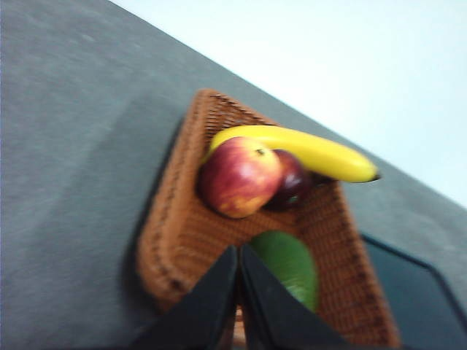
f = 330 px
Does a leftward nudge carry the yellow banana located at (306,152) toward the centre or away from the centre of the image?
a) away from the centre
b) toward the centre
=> b)
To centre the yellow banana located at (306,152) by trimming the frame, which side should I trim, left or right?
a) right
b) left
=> b)
